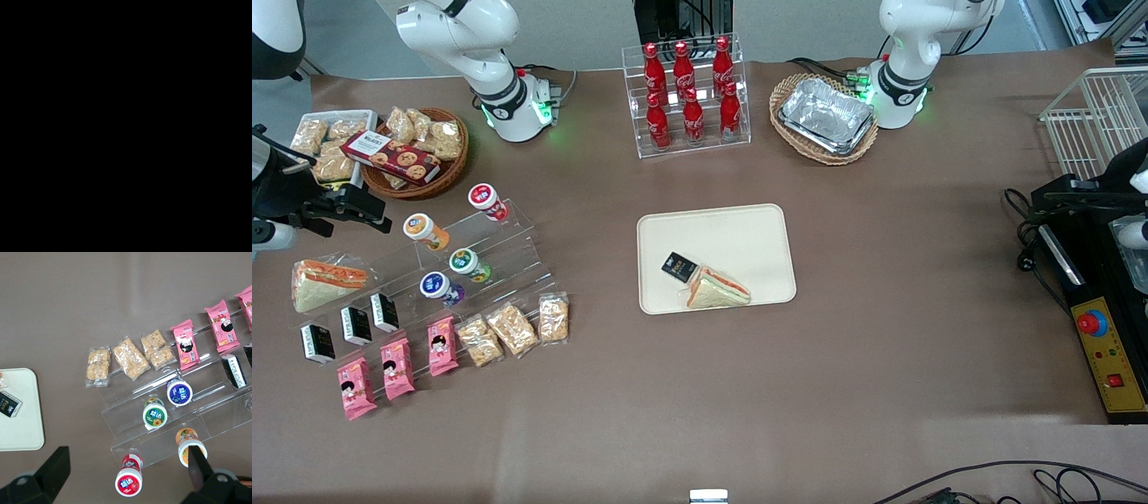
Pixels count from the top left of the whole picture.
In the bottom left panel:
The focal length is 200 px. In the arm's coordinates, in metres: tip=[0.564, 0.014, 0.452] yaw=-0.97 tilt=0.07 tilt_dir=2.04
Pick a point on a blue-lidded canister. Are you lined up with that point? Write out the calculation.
Blue-lidded canister: at (179, 393)
Where the gripper would land: (150, 377)
Offset right in the image ~ 0.069 m
Offset up in the image ~ -0.016 m
Image right, in the arm's axes = (cos(yaw), sin(yaw)) = (cos(-0.97), sin(-0.97)) = (0.565, -0.825)
Image up, in the arm's axes = (-sin(yaw), cos(yaw)) = (0.825, 0.565)
Move = offset right * image right + offset up * image up = 0.069 * (0.565, -0.825) + (-0.016) * (0.825, 0.565) = (0.026, -0.066) m
Target = tip + move = (0.564, 0.014) + (0.026, -0.066) = (0.590, -0.052) m
Length of the move = sqrt(0.026**2 + (-0.066)**2) = 0.071 m
Lined up (within 0.02 m)? 0.071 >= 0.02, so no
